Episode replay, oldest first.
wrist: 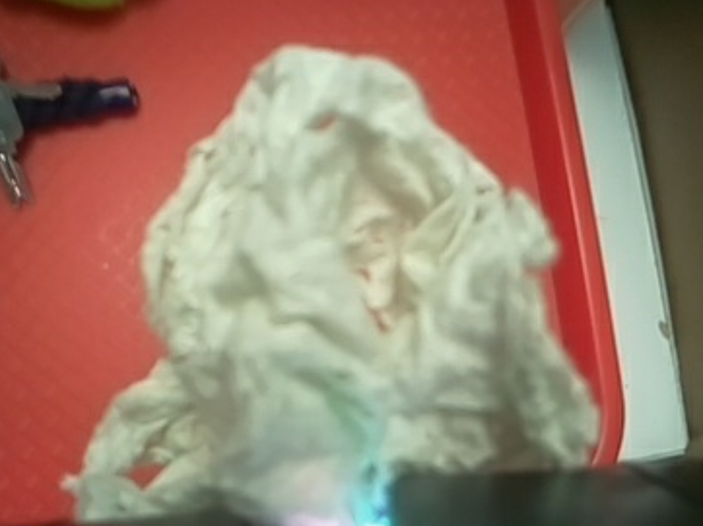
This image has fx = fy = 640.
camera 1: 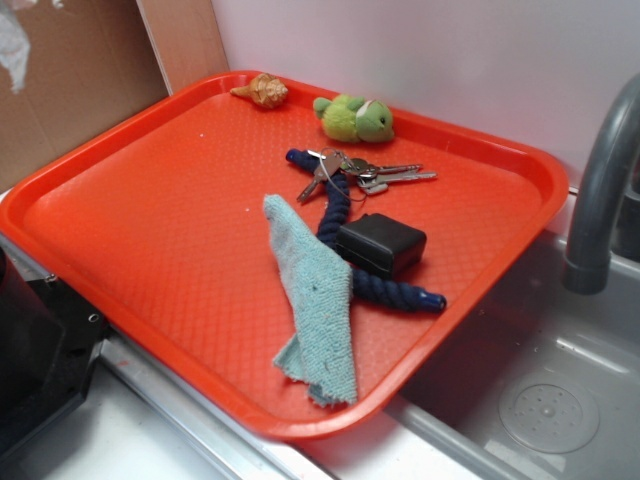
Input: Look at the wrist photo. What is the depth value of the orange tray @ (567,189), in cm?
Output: 31.2 cm
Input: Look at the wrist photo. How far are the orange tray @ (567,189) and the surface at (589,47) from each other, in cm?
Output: 9.4 cm
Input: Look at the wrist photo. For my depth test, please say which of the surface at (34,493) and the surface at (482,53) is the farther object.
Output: the surface at (482,53)
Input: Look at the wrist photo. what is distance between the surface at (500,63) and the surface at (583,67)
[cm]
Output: 5.3 cm
